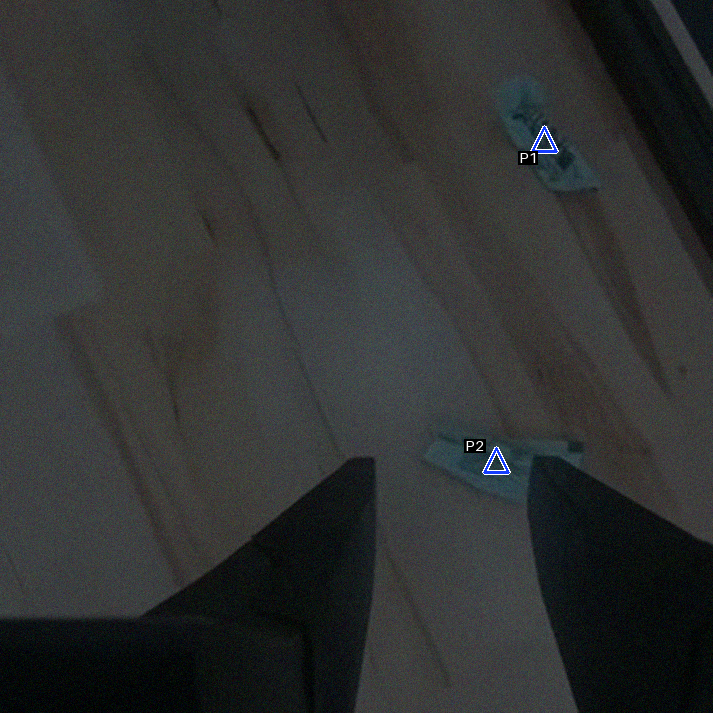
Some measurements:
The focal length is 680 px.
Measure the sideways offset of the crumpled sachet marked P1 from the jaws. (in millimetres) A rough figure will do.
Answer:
right 52
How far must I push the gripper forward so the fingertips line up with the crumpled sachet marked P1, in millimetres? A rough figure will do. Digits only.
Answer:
189
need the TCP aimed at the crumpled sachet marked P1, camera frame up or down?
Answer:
up
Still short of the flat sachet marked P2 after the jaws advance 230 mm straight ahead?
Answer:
No.
